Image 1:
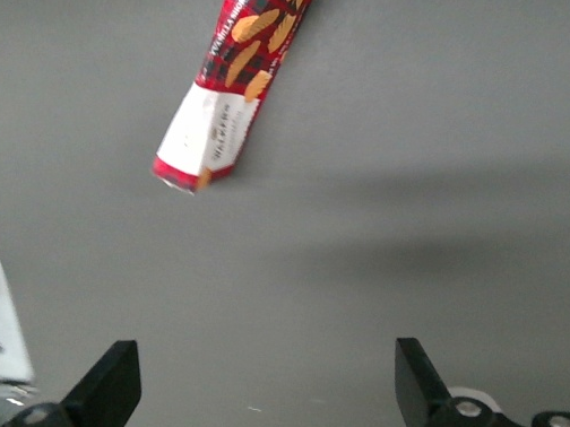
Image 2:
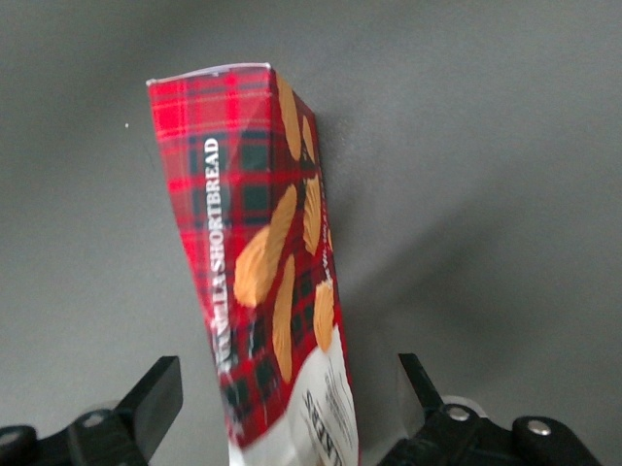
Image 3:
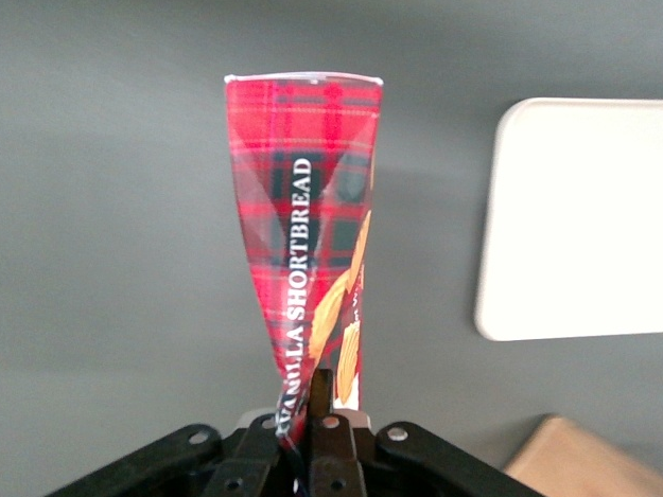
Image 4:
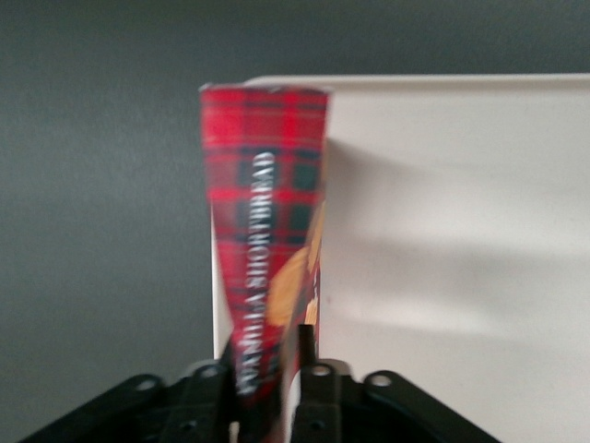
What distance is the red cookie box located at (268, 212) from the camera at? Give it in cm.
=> The red cookie box located at (268, 212) has a depth from the camera of 10 cm.
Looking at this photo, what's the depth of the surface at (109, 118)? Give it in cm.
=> The z-distance from the camera to the surface at (109, 118) is 22 cm.
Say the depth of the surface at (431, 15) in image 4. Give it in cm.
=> The z-distance from the camera to the surface at (431, 15) in image 4 is 21 cm.
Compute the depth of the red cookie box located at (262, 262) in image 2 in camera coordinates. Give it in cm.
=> The camera's distance to the red cookie box located at (262, 262) in image 2 comes out to 13 cm.
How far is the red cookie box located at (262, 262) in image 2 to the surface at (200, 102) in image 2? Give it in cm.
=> The distance from the red cookie box located at (262, 262) in image 2 to the surface at (200, 102) in image 2 is 5 cm.
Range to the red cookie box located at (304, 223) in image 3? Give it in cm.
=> The camera sees the red cookie box located at (304, 223) in image 3 at a depth of 10 cm.
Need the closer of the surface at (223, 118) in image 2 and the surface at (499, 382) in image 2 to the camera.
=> The surface at (223, 118) in image 2 and the surface at (499, 382) in image 2 differ in depth, and the closer of them is the surface at (223, 118) in image 2.
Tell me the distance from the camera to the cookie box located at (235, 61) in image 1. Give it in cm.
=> From where the picture was taken, the cookie box located at (235, 61) in image 1 is about 37 cm away.
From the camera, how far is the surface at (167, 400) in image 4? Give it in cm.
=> The camera's distance to the surface at (167, 400) in image 4 comes out to 11 cm.
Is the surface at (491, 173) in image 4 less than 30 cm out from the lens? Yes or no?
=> yes
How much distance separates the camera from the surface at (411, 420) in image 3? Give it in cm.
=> From the lens, the surface at (411, 420) in image 3 is about 50 cm away.
